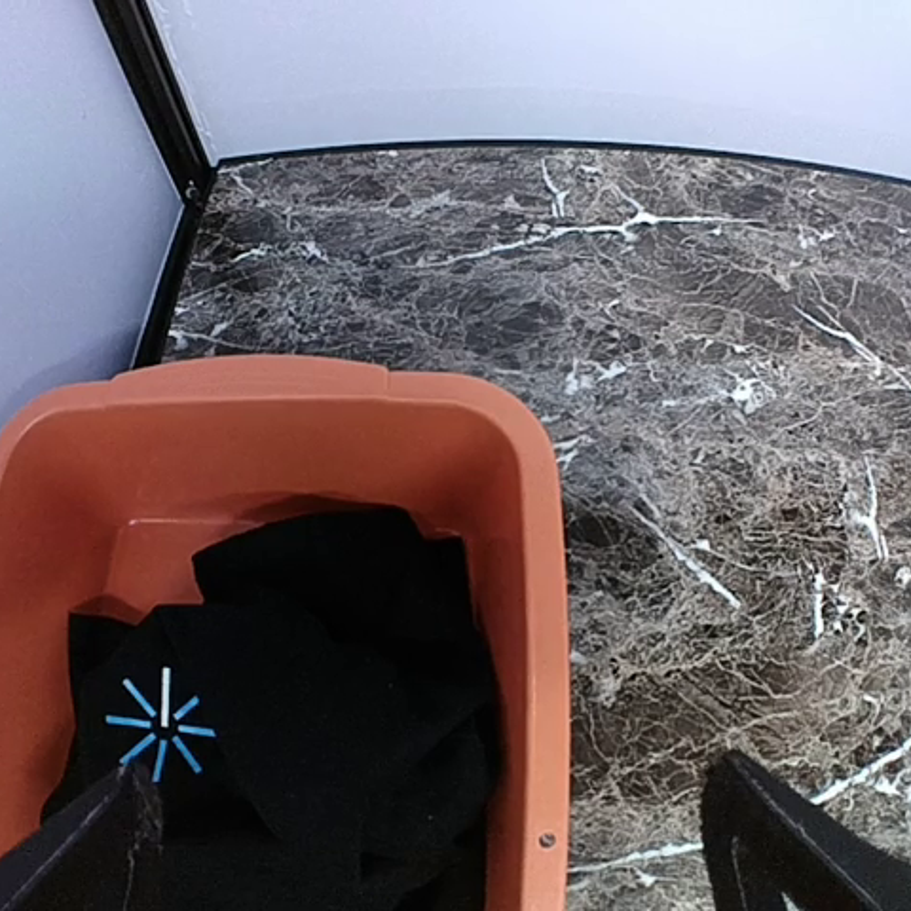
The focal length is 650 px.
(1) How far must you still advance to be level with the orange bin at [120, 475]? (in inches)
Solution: 9.4in
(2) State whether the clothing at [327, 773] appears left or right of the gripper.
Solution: Left
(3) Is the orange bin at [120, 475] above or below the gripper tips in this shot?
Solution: Above
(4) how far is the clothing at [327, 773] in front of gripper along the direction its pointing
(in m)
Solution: 0.082m
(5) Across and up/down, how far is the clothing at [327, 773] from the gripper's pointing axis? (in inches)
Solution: 1.4in left, 3.8in down
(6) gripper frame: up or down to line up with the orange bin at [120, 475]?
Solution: Down
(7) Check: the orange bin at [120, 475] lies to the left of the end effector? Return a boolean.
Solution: True
